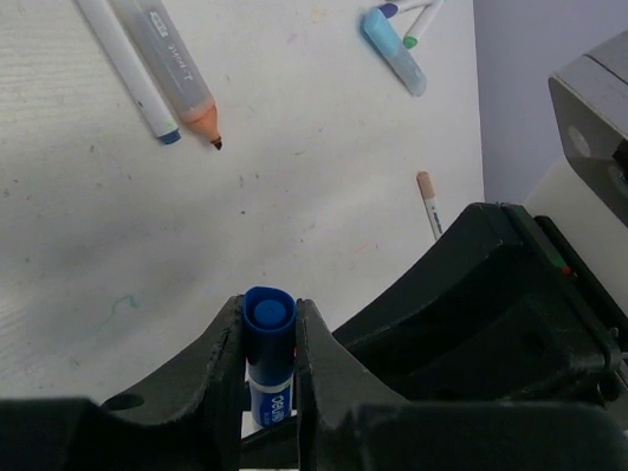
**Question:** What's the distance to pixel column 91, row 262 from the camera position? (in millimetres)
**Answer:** Depth: 226mm.

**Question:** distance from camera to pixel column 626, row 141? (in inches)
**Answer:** 3.9in from the camera.

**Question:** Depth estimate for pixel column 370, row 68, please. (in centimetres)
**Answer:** I'd estimate 41.6cm.

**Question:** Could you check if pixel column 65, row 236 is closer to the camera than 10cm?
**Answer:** Nope

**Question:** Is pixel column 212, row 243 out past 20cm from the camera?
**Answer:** Yep

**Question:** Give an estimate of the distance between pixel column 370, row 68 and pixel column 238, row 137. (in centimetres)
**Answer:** Around 17.9cm, point to point.

